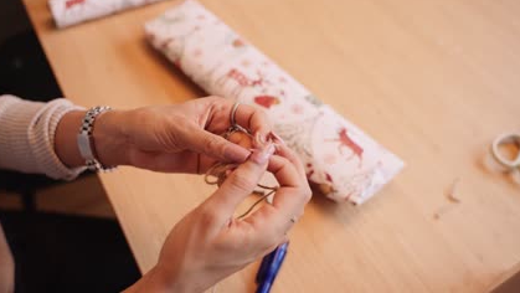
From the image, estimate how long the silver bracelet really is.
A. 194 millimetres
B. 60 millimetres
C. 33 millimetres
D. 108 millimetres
B.

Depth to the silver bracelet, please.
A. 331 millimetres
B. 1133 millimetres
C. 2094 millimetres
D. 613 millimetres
D.

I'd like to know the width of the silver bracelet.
13 millimetres

